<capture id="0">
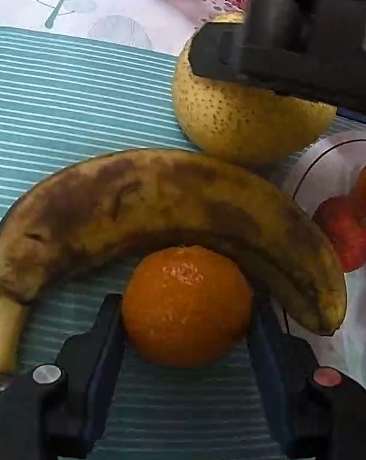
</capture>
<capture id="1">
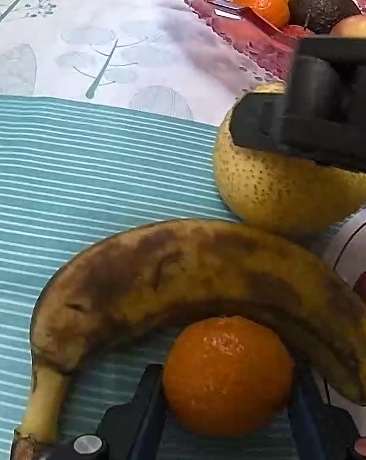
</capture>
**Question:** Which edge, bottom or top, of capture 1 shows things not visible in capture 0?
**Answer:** Top

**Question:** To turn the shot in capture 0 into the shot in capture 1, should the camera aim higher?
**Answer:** Yes

